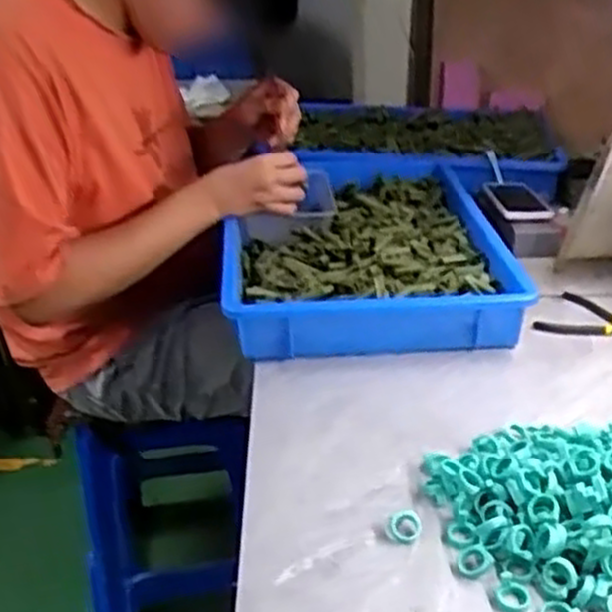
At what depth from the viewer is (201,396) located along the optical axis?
123.7 centimetres

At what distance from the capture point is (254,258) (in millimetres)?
1179

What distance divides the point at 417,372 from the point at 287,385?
15.3 cm

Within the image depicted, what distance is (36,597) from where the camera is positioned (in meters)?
1.78

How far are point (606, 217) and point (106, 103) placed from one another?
2.447ft

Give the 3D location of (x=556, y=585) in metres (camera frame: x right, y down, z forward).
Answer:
(0.206, 0.229, 0.604)

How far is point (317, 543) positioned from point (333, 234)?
0.62m

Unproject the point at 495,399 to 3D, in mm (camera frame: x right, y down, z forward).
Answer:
(213, 104, 861)

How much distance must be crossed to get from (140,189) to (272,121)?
0.730 ft

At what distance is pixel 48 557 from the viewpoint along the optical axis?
1.84 metres

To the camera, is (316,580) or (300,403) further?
(300,403)

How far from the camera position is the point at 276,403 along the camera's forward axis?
2.939 feet

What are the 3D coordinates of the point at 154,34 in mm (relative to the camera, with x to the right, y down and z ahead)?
(-225, -419, 1420)

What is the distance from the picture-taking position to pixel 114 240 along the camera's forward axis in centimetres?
117.3

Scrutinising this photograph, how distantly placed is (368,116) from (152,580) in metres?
1.02

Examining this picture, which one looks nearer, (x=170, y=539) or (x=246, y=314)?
(x=246, y=314)

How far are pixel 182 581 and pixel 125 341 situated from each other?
551mm

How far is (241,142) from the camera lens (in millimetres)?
1359

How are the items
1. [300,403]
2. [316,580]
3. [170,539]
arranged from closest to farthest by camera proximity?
[316,580], [300,403], [170,539]

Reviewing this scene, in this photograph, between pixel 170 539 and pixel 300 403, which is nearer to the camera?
pixel 300 403

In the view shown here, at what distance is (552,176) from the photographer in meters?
1.43

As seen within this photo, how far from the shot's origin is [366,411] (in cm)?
87.7

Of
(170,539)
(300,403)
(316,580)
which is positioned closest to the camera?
(316,580)
